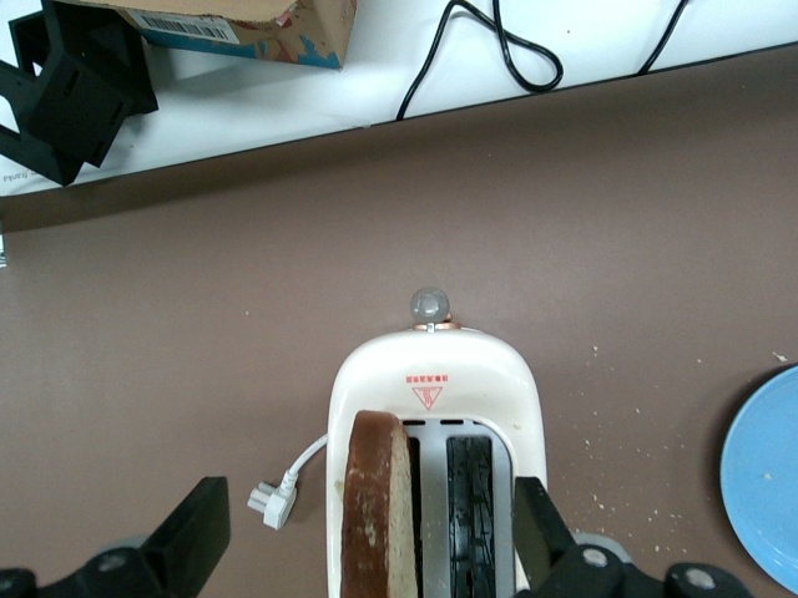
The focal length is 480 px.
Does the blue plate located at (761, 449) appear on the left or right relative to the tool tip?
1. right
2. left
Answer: 1
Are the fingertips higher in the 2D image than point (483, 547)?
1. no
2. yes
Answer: 2
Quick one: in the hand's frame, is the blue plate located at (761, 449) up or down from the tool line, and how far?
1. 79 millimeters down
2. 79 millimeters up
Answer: 1
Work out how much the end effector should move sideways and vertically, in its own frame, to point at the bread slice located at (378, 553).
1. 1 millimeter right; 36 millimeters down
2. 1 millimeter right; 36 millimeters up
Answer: 1
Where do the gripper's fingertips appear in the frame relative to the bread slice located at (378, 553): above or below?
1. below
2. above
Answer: 2
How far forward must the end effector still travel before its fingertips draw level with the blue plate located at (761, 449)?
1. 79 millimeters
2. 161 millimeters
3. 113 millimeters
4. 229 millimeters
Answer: 4
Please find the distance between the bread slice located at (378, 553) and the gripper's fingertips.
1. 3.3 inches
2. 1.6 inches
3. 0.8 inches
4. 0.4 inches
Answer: 2
